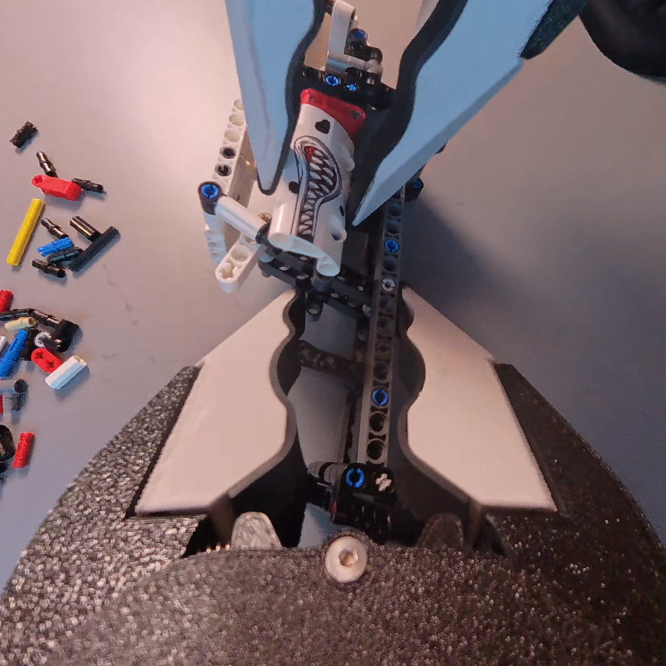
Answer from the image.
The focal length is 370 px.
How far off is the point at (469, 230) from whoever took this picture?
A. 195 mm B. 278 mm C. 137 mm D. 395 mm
A.
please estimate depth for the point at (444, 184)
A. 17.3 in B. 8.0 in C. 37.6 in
B.
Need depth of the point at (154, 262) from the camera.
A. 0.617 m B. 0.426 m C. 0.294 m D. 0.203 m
D.
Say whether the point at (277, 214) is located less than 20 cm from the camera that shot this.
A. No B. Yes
B.
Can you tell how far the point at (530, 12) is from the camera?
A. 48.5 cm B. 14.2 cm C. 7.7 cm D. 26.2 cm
C.
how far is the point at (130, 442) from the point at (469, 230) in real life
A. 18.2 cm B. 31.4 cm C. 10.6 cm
A.
